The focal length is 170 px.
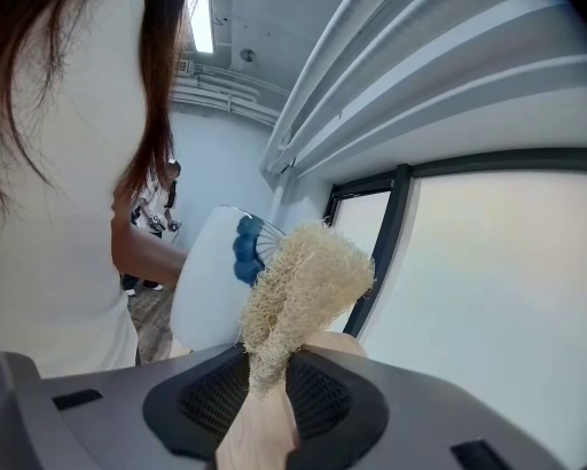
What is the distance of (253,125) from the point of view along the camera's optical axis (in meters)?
2.511

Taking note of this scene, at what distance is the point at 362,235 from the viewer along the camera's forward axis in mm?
1397

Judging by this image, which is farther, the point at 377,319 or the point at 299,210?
the point at 299,210

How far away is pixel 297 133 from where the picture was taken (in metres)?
1.509

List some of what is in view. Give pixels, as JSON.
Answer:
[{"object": "cup", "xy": [210, 281]}]

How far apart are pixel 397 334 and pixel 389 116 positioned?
1257 millimetres

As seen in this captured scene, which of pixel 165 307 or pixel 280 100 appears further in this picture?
pixel 280 100

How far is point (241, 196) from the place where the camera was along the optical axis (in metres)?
2.484

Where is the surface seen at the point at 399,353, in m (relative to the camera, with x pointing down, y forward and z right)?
(0.620, 0.765, 0.605)

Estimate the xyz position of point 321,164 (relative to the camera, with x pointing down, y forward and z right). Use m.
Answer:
(-0.712, 1.736, 0.292)

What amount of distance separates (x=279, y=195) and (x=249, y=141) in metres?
1.012

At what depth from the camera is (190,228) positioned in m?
2.297

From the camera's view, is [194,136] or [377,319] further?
[194,136]

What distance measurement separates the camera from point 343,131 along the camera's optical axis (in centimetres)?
127.0

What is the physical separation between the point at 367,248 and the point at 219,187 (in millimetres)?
2134

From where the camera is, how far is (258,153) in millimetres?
2544

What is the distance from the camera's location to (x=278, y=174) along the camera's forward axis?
8.605 feet

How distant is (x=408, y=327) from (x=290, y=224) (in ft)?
5.451
